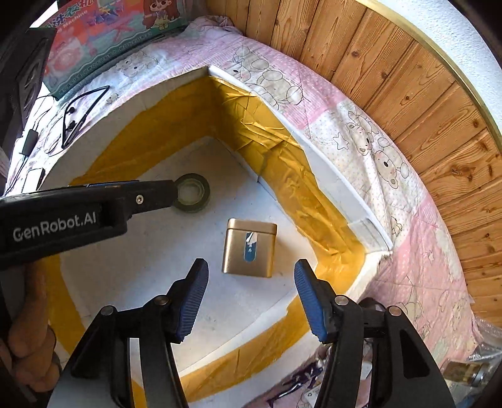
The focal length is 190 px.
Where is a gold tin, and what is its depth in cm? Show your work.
Position in the image: (250, 241)
Edge pixels: (246, 275), (252, 221)
Size in pixels = √((252 - 246)² + (275 - 221)²) = 54 px
Physical size ≈ 4.9 cm
Depth = focal length · physical size / size in pixels = 190 · 4.9 / 54 = 17.2 cm
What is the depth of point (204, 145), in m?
0.237
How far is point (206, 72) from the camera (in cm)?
14.2
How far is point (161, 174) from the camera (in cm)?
22.4
